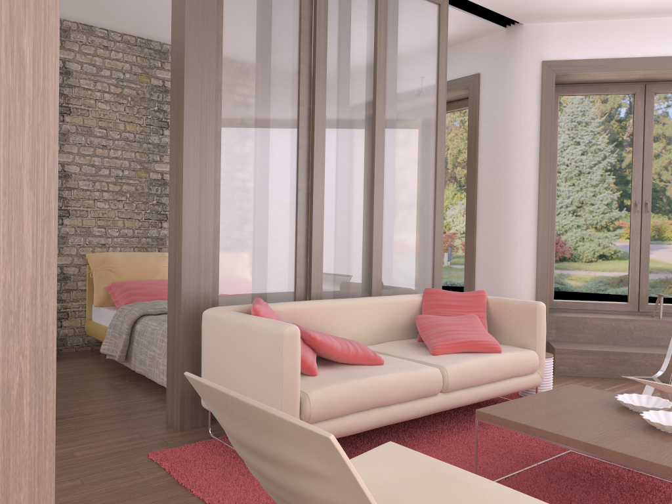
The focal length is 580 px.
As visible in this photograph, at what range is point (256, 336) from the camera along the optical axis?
2.88 meters

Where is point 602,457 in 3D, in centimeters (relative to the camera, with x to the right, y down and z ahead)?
(101, 78, 221)

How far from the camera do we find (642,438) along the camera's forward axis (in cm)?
232

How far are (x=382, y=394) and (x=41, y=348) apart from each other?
8.76 ft

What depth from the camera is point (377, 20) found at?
14.4ft

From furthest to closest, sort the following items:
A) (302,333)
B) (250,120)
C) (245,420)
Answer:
(250,120) > (302,333) > (245,420)

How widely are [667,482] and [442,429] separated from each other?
1.20 m

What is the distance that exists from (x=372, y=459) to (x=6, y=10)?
1.94 meters

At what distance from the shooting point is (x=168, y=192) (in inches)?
249

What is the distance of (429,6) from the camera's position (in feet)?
15.5

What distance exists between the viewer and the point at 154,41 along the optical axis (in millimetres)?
6190

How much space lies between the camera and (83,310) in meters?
5.81

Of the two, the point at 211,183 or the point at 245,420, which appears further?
the point at 211,183

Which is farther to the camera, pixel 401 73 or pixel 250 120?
pixel 401 73

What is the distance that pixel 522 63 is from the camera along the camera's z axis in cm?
554

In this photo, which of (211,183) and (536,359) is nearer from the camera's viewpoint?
(211,183)

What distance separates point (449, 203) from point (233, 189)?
3.49 m

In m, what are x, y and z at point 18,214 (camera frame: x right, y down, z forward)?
(-0.27, -0.03, 0.49)

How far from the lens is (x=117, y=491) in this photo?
2.62m

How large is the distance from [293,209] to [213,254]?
0.69m

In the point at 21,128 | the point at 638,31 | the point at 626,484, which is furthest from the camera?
the point at 638,31

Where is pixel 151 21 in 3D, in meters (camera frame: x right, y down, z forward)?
(-1.79, -2.24, 5.66)

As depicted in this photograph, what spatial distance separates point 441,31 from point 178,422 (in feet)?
11.9
